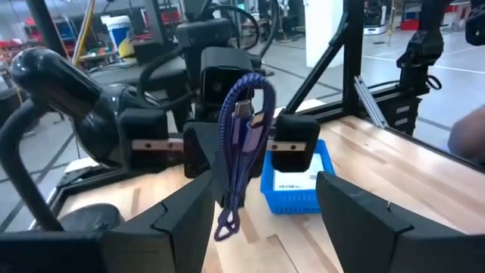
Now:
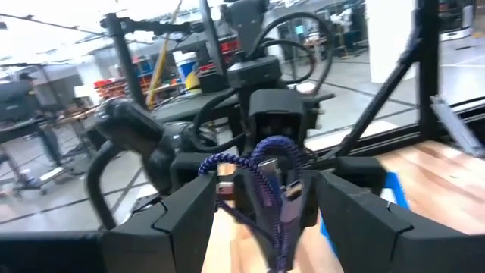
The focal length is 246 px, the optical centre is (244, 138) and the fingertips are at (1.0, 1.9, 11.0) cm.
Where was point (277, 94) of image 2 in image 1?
[228, 51]
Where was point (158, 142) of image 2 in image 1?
[93, 103]
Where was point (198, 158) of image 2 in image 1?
[147, 113]
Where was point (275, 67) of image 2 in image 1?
[224, 28]
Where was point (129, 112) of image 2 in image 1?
[58, 66]
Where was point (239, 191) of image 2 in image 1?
[189, 145]
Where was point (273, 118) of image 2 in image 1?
[224, 75]
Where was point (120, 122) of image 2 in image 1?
[45, 77]
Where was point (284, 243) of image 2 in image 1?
[240, 177]
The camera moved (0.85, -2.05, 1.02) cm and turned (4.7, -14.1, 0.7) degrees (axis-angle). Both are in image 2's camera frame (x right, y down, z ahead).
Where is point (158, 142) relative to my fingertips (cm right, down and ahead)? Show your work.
Match in image 1: (93, 103)
Lens distortion: small
Without the rotation = (93, 103) rotated by (-4.7, 14.1, -0.7) degrees = (167, 127)
Parallax in y = 127 - 142 = -15 px
Pixels from centre = 127 - 138 = -11 px
Depth = (focal length * move down - pixels from centre * move ahead) / parallax = (246 * (-2.05) - (-11) * 1.02) / (-15) = (-504.3 - (-11.22)) / (-15) = -493.08 / (-15) = 32.9 cm
Right of the camera = (x - centre x) * depth / focal length = (158 - 244) * 32.9 / 246 = -11.5 cm
Down from the camera = (y - centre y) * depth / focal length = (142 - 138) * 32.9 / 246 = 0.5 cm
From the fingertips = (right, down, depth) - fingertips = (-11.5, 0.5, 32.9) - (1.0, 1.9, 11.0) = (-12.5, -1.4, 21.9) cm
Between the fingers? no
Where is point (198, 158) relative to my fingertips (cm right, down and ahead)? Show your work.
Match in image 1: (147, 113)
Lens distortion: small
Without the rotation = (147, 113) rotated by (-4.7, 14.1, -0.7) degrees = (212, 135)
Parallax in y = 135 - 158 = -23 px
Pixels from centre = 135 - 138 = -3 px
Depth = (focal length * move down - pixels from centre * move ahead) / parallax = (246 * (-2.05) - (-3) * 1.02) / (-23) = (-504.3 - (-3.06)) / (-23) = -501.24 / (-23) = 21.8 cm
Right of the camera = (x - centre x) * depth / focal length = (198 - 244) * 21.8 / 246 = -4.1 cm
Down from the camera = (y - centre y) * depth / focal length = (158 - 138) * 21.8 / 246 = 1.8 cm
From the fingertips = (right, down, depth) - fingertips = (-4.1, 1.8, 21.8) - (1.0, 1.9, 11.0) = (-5.1, -0.1, 10.8) cm
Between the fingers? no
